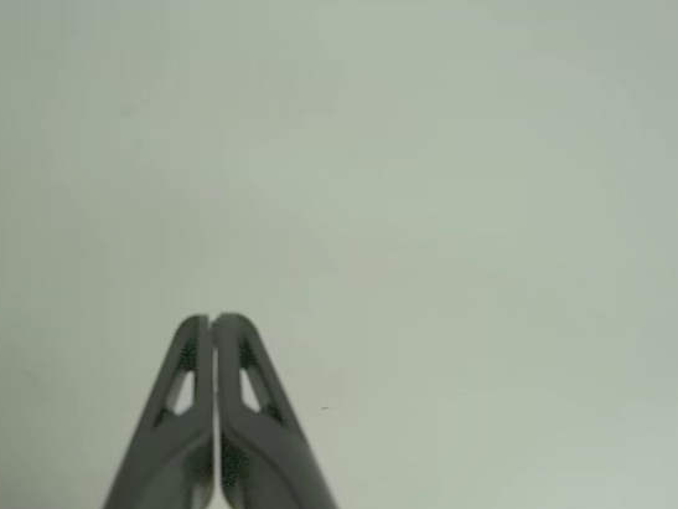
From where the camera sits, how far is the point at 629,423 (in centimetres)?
86.9

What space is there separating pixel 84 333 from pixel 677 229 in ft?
2.22

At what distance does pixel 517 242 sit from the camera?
717 millimetres

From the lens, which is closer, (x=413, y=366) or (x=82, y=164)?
(x=82, y=164)

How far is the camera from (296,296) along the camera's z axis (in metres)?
0.72

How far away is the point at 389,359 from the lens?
777mm

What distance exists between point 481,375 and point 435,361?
0.206ft

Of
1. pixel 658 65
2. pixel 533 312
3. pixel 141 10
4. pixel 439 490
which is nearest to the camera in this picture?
pixel 141 10

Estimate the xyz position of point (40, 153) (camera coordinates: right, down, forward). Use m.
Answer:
(-0.310, -0.109, 0.590)

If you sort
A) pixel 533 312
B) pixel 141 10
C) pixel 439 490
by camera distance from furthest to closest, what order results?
pixel 439 490
pixel 533 312
pixel 141 10

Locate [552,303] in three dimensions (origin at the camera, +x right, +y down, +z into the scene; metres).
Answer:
(0.239, 0.058, 0.761)

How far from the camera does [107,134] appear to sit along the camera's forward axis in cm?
59.2

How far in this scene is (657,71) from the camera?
0.64 meters

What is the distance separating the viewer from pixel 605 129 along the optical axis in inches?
26.18

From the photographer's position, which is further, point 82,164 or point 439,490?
point 439,490

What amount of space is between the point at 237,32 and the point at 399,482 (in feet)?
2.13

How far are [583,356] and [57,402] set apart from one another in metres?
0.67

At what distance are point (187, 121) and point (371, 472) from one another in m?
0.56

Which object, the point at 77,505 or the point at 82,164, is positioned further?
the point at 77,505

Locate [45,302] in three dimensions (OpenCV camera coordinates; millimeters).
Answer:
(-353, 57, 676)

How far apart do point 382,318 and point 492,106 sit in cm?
26.2

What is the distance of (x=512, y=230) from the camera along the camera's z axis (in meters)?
0.71

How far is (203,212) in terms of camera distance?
650 millimetres
